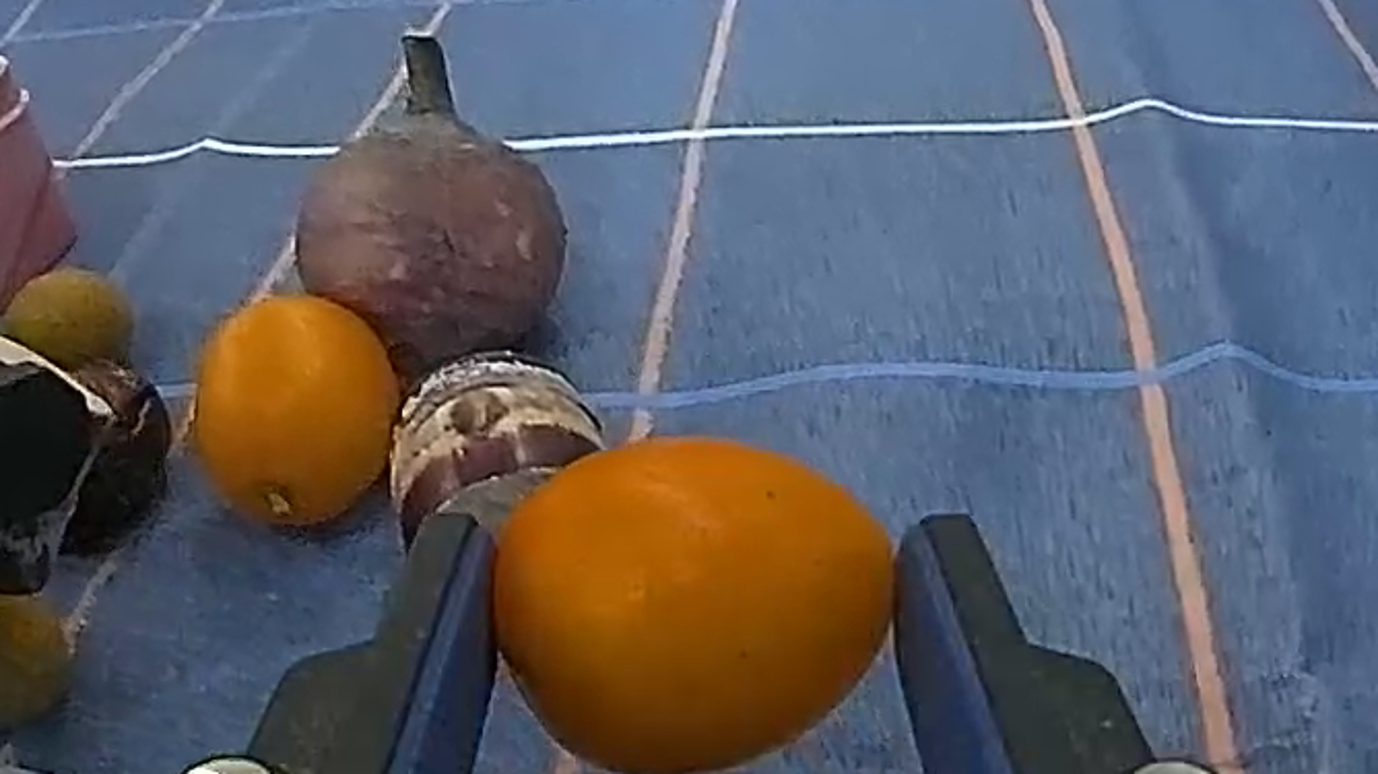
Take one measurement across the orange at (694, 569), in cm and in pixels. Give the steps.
Physical span ≈ 3.2 cm
Edge pixels: (694, 438), (694, 772)
Span in pixels = 772 − 438 = 334 px
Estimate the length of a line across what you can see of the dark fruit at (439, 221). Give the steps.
Physical span ≈ 4.6 cm
Edge pixels: (348, 145), (546, 310)
Span in pixels = √((546 − 348)² + (310 − 145)²) = 258 px
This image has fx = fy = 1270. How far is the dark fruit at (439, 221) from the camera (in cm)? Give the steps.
Distance = focal length × physical span / span in pixels = 1270 × 4.6 / 258 = 22.6 cm
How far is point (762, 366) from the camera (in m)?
0.226
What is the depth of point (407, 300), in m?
0.215
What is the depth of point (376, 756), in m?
0.080
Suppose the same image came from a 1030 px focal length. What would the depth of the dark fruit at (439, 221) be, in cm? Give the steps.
Distance = focal length × physical span / span in pixels = 1030 × 4.6 / 258 = 18.4 cm
